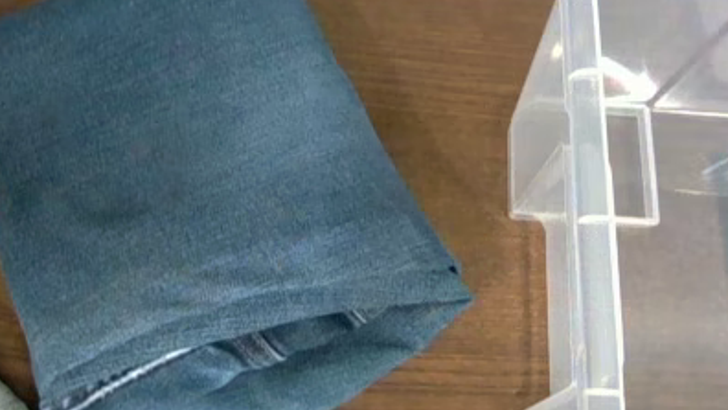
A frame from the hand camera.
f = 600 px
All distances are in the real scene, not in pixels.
I'd like to know the distance between pixel [664, 68] and pixel [175, 230].
Answer:
26.1 centimeters
the depth at pixel [175, 230]?
Answer:
25.6 centimeters
Give me the range from the camera to pixel [681, 309].
Answer:
31.3 centimeters
Does pixel [664, 68] lie beyond 40 centimeters of the camera? (Y/N)
Answer:
N
distance camera pixel [469, 168]
Answer:
34.2 centimeters
Check whether the distance from the camera to pixel [136, 234] is below 53 centimeters. (Y/N)
Answer:
Y
Determine the distance from pixel [469, 168] to pixel [453, 387].
Answer:
12.1 centimeters
